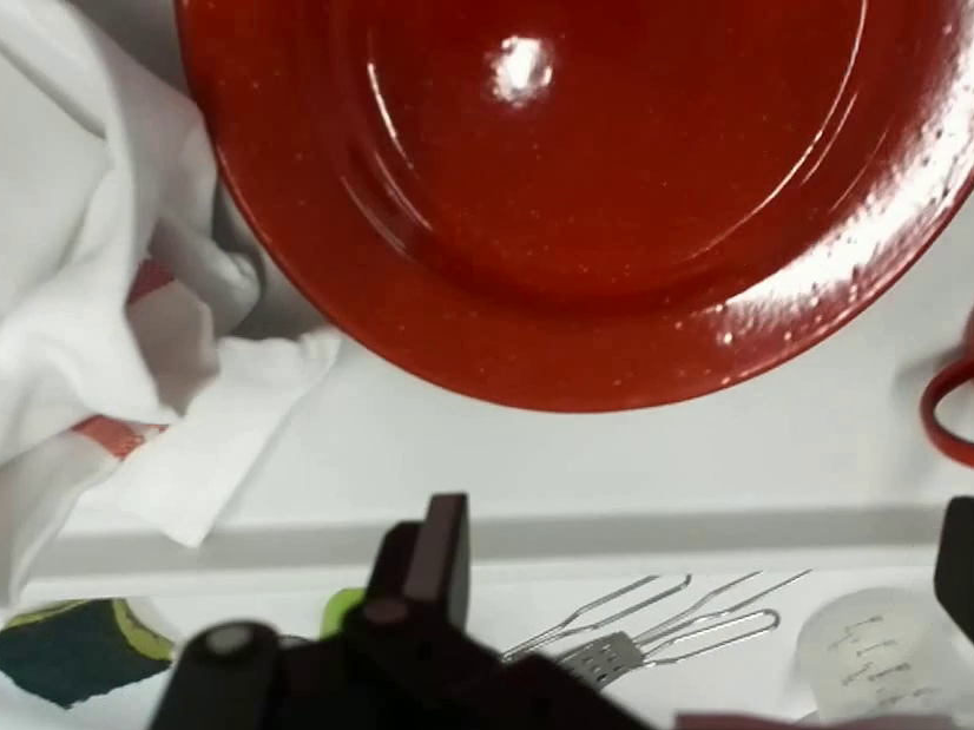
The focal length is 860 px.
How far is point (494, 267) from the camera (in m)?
0.31
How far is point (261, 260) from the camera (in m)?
0.31
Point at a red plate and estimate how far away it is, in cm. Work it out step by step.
Pixel: (591, 196)
Edge pixels: (239, 205), (958, 205)
Apparent size = 958 - 239 = 719 px
Physical size: about 23.5 cm
Distance = focal length * physical size / apparent size = 860 * 23.5 / 719 = 28.1 cm
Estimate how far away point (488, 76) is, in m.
0.28
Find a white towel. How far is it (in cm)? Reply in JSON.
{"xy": [4, 133], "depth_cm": 24.8}
